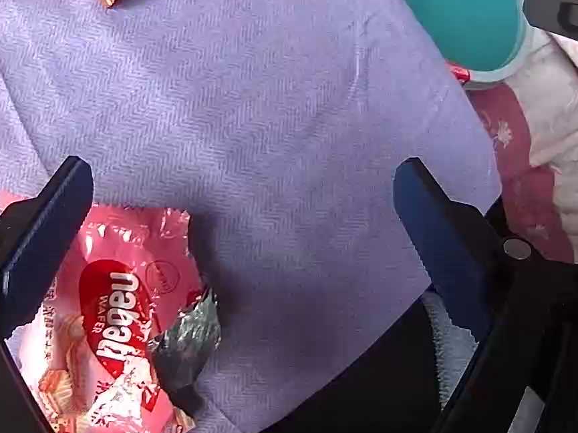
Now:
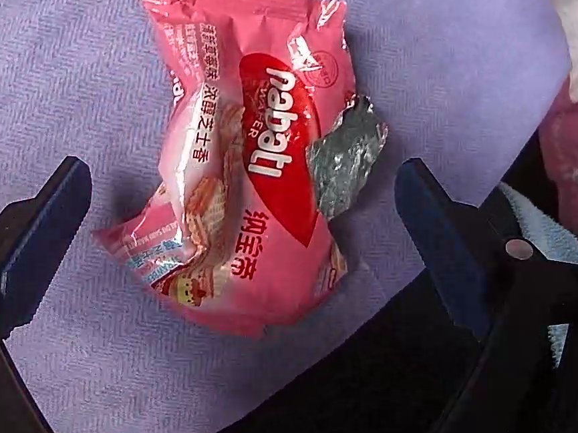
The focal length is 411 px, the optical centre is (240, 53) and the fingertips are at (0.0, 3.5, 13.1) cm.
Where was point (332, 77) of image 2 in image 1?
[172, 283]
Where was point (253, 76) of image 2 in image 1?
[94, 286]
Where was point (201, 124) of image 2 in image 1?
[43, 334]
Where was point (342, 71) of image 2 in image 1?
[184, 276]
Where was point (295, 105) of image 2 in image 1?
[138, 305]
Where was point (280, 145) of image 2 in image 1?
[124, 337]
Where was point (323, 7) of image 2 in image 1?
[164, 219]
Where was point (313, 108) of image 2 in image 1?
[154, 309]
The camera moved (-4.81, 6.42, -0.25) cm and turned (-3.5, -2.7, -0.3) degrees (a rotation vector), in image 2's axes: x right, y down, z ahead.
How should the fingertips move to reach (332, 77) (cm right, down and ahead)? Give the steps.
In image 1: (172, 283)
Lens distortion: too large to triangulate
Estimated depth ≈ 13.3 cm
Right of the camera = (x - centre x) · depth / focal length = (332 - 240) · 13.3 / 411 = 3.0 cm
Down from the camera = (y - centre y) · depth / focal length = (77 - 53) · 13.3 / 411 = 0.8 cm
Offset = (right, down, depth) - fingertips = (3.0, 0.8, 13.3) - (0.0, 3.5, 13.1) = (3.0, -2.7, 0.2) cm
If I closed now, would that point be between the fingertips? no
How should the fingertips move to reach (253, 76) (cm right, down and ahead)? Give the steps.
In image 1: (94, 286)
Lens distortion: too large to triangulate
Estimated depth ≈ 12.9 cm
Right of the camera = (x - centre x) · depth / focal length = (253 - 240) · 12.9 / 411 = 0.4 cm
Down from the camera = (y - centre y) · depth / focal length = (76 - 53) · 12.9 / 411 = 0.7 cm
Offset = (right, down, depth) - fingertips = (0.4, 0.7, 12.9) - (0.0, 3.5, 13.1) = (0.4, -2.8, -0.2) cm
If I closed now, would that point be between the fingertips? no
